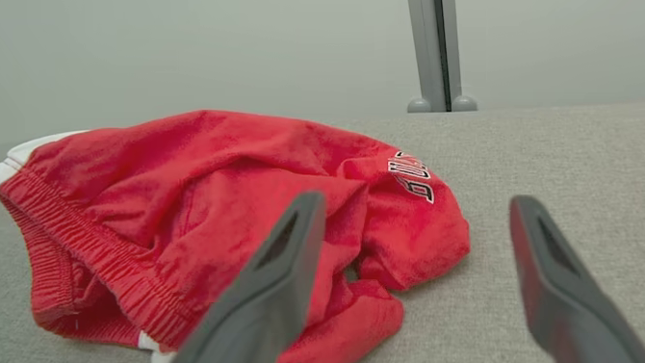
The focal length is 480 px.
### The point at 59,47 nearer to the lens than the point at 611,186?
no

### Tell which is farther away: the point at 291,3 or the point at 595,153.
point at 291,3

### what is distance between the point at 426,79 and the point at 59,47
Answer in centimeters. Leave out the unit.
65.7

